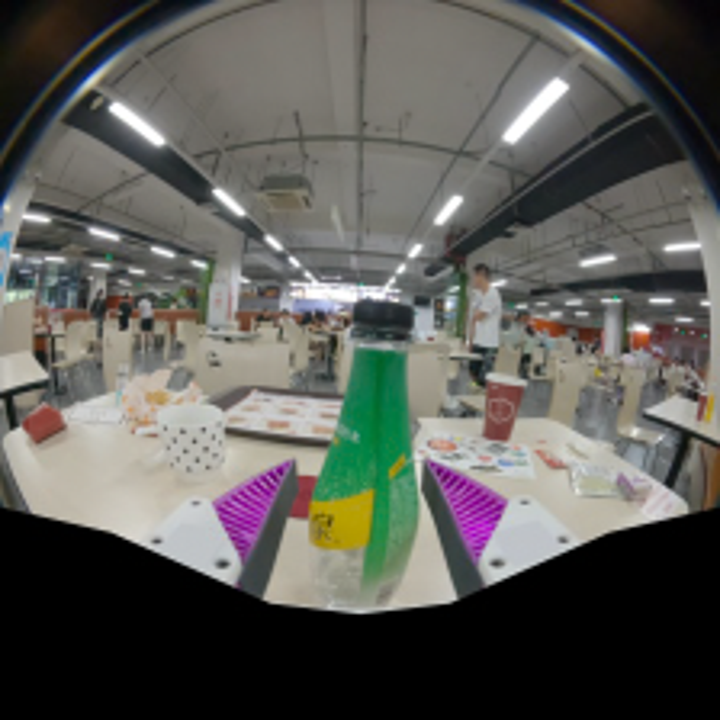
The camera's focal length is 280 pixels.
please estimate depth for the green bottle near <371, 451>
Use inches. 4.3in from the camera.
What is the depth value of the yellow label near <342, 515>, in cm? Its depth is about 10.8cm.
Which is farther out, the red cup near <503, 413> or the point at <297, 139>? The point at <297, 139> is further.
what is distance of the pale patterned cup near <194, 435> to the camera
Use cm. Maybe 26.1cm.
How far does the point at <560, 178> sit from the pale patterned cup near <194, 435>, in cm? It's about 414.1cm.
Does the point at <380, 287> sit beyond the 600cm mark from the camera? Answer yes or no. yes
